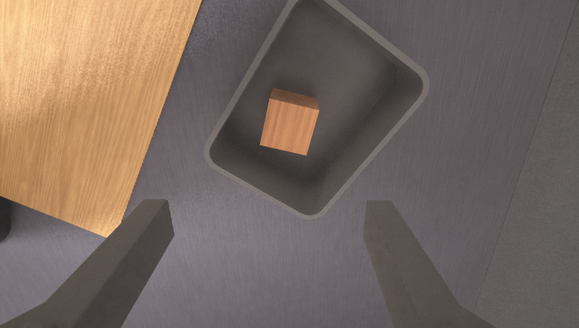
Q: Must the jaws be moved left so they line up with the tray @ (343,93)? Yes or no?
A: No
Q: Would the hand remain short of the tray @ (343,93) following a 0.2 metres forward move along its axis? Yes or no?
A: No
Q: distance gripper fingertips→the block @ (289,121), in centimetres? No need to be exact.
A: 8
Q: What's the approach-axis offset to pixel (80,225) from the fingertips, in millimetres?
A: 120
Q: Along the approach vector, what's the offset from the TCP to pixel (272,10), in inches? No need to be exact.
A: 4
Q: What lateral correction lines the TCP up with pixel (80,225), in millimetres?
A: left 181
